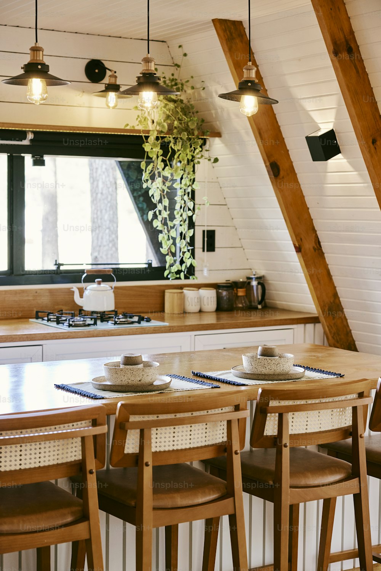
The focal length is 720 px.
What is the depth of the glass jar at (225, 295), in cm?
518.8
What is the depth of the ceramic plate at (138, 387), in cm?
259.0
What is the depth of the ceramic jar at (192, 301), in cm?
507.8
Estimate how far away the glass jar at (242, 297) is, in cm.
531.6
